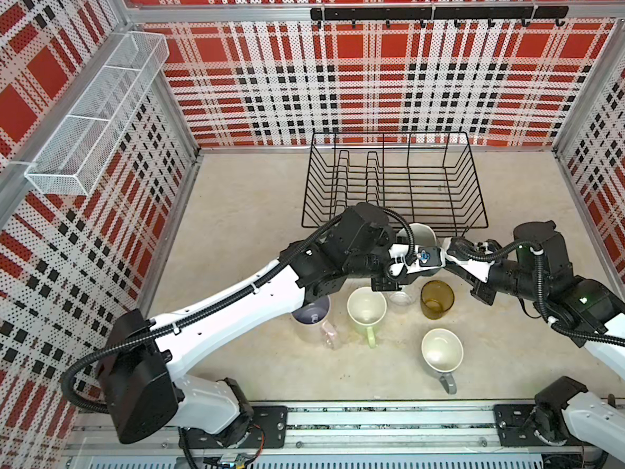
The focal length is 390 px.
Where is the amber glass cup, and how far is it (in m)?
(437, 298), 0.901 m
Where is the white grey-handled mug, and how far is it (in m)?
(442, 350), 0.851 m
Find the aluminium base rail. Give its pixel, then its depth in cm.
(329, 444), 74.6 cm
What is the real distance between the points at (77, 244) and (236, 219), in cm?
37.3
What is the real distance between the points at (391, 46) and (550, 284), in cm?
70.6
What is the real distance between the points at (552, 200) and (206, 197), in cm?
100.0
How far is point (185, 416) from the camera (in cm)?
52.9
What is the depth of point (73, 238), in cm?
76.5
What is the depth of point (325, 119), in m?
1.221
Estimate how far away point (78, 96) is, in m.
0.740
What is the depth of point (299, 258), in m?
0.545
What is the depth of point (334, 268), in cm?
55.1
